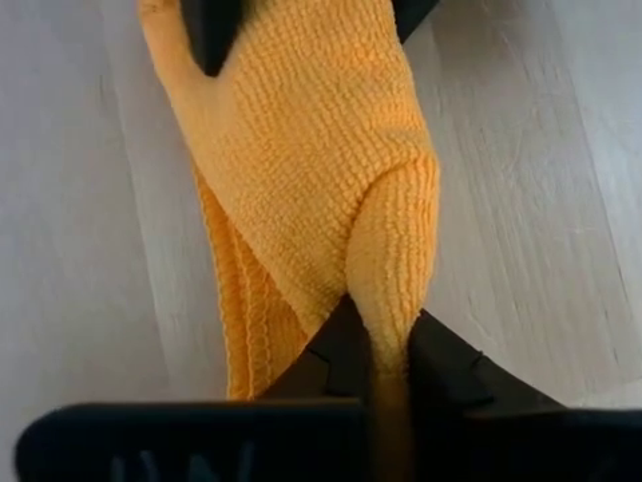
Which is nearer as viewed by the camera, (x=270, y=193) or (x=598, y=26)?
(x=270, y=193)

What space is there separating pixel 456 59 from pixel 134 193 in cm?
10.1

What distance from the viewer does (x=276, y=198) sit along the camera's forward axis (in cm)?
10.4

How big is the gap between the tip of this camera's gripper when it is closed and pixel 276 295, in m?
0.028

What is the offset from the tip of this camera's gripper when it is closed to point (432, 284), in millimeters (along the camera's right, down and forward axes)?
(16, -8, 13)

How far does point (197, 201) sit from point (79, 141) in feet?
0.106

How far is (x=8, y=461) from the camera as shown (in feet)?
0.332

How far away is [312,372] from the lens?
0.066 meters

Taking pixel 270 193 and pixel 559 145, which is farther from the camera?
pixel 559 145

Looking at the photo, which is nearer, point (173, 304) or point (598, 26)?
point (173, 304)

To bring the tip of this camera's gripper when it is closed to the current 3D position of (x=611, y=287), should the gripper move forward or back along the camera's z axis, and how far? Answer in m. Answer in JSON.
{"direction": "forward", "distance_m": 0.023}

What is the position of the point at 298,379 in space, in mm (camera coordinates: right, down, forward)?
(-3, 21, 65)

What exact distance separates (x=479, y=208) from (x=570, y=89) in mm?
54

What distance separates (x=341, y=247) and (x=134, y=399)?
6.3 cm

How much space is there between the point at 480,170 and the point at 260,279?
2.87 inches

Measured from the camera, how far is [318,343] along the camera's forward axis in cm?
7.8

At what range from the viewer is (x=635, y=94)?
141 mm

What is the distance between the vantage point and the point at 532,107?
13.4 centimetres

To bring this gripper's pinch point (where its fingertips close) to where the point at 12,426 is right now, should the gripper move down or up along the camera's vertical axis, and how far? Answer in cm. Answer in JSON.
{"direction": "down", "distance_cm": 2.3}

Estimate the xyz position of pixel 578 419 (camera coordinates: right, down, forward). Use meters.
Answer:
(0.021, 0.015, 0.034)

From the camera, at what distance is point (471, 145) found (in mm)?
129

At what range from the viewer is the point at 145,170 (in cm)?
11.3

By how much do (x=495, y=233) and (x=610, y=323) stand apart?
0.156 feet

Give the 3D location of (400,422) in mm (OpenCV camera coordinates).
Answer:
(15, 34, 79)

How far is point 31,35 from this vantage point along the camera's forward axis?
0.369 feet
